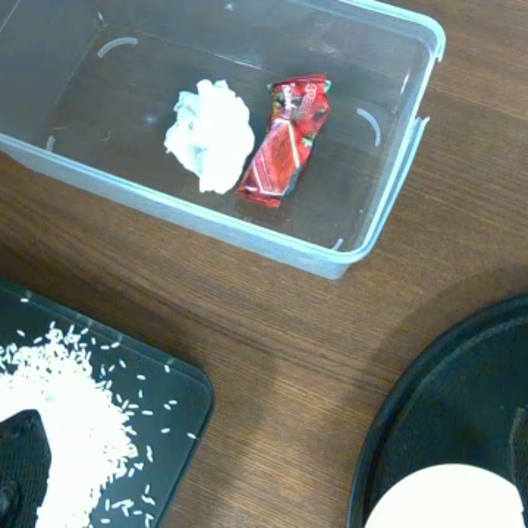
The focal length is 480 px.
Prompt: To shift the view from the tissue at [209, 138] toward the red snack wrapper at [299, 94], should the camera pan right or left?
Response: Right

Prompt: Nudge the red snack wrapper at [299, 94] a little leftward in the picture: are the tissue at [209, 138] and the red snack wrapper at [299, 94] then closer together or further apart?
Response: Closer together

